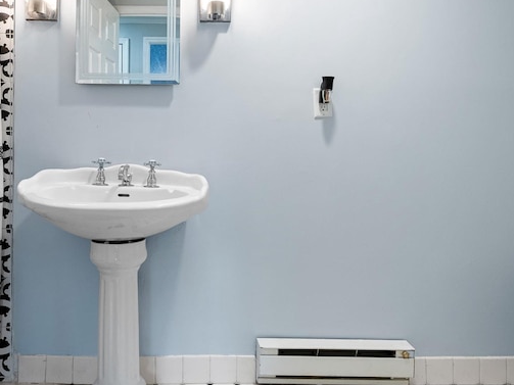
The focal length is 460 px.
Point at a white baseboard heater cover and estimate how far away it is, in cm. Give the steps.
Position in the image: (333, 361)
Endpoints: (255, 361), (413, 363)
Span in pixels = √((413 - 255)² + (363 - 361)²) = 158 px
Real span ≈ 60.6 cm
Distance = focal length · real span / span in pixels = 460 · 60.6 / 158 = 176.4 cm
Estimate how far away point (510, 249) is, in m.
1.863
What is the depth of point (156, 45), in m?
1.818
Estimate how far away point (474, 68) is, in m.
1.846
